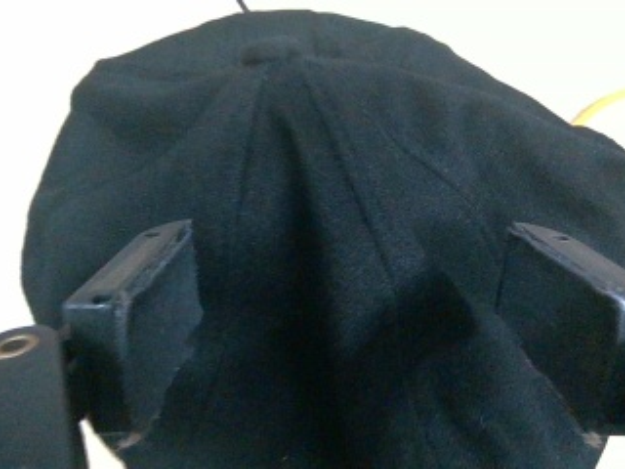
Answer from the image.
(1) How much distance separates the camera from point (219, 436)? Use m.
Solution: I'd estimate 0.114 m.
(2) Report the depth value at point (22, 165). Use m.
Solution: 0.220 m.
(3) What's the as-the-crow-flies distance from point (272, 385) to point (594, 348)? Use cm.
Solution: Close to 7.6 cm.
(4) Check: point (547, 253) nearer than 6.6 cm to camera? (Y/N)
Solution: N
